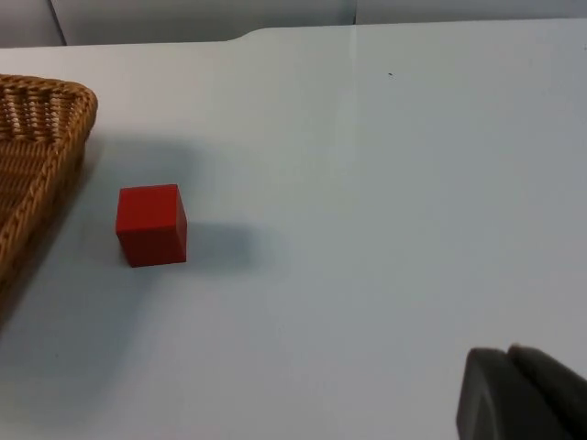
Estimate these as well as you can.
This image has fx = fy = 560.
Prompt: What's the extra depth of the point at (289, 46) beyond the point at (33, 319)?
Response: 10.5 in

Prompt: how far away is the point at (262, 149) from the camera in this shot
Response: 23.3 in

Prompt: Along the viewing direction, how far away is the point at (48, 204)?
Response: 19.0 in

